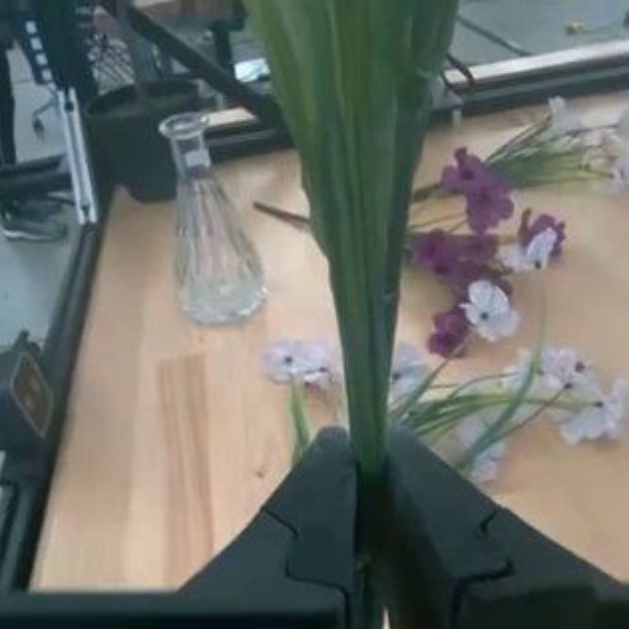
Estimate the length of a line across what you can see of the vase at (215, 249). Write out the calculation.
True span ~ 15.0 cm
Edges: (201, 114), (224, 323)
Span in the image = sqrt((224 - 201)**2 + (323 - 114)**2) = 210 px
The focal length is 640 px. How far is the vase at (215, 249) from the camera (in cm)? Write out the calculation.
Depth = focal length * true span / span in the image = 640 * 15.0 / 210 = 45.7 cm
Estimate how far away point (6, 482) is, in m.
0.379
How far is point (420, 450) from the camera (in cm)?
9.4
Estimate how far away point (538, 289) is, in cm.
47.0
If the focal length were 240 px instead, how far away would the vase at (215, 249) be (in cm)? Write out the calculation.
Depth = focal length * true span / span in the image = 240 * 15.0 / 210 = 17.1 cm
